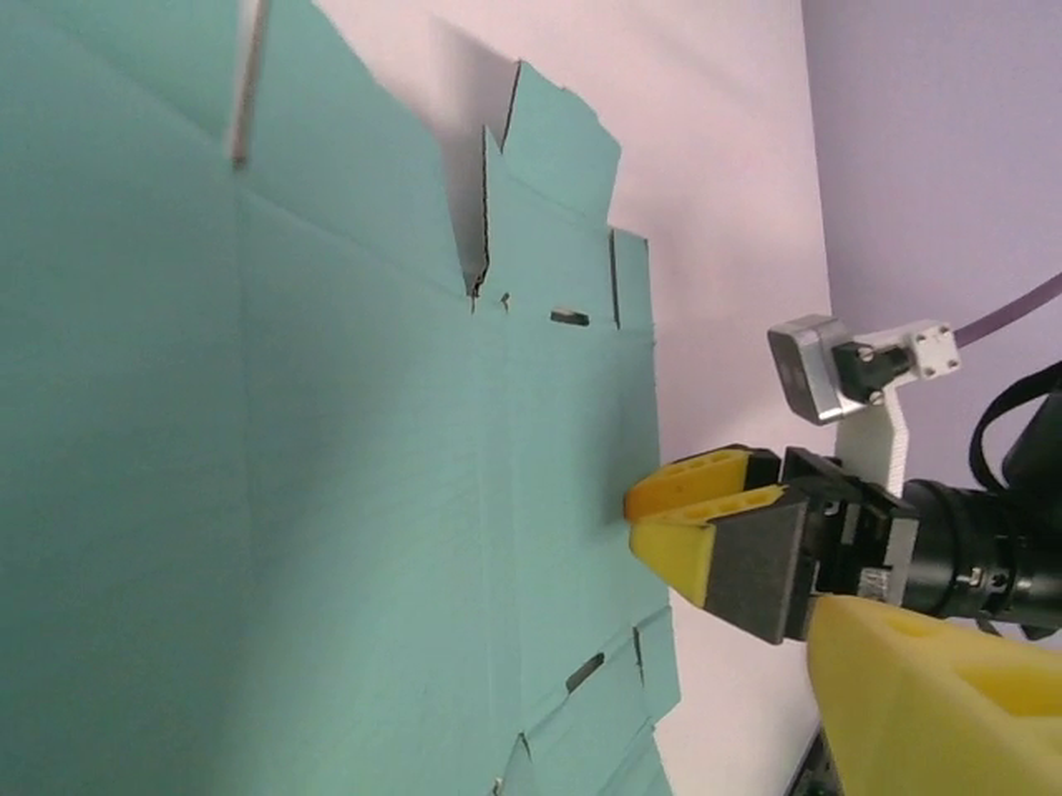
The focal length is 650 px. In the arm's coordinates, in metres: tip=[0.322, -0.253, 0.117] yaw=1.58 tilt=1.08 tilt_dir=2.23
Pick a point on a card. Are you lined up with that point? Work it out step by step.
Card: pixel (248, 463)
Spot straight below the gripper: (178, 572)
Error right in the image ~ 0.016 m
Error up in the image ~ 0.025 m
Image right, in the arm's axes = (cos(yaw), sin(yaw)) = (cos(1.58), sin(1.58)) = (-0.009, 1.000)
Image up, in the arm's axes = (-sin(yaw), cos(yaw)) = (-1.000, -0.009)
Move = error right * image right + error up * image up = 0.016 * (-0.009, 1.000) + 0.025 * (-1.000, -0.009) = (-0.025, 0.016) m
Target = tip + move = (0.322, -0.253) + (-0.025, 0.016) = (0.297, -0.237) m
Length of the move = sqrt((-0.025)**2 + 0.016**2) = 0.030 m
Lined up (within 0.02 m)? 0.030 >= 0.02, so no
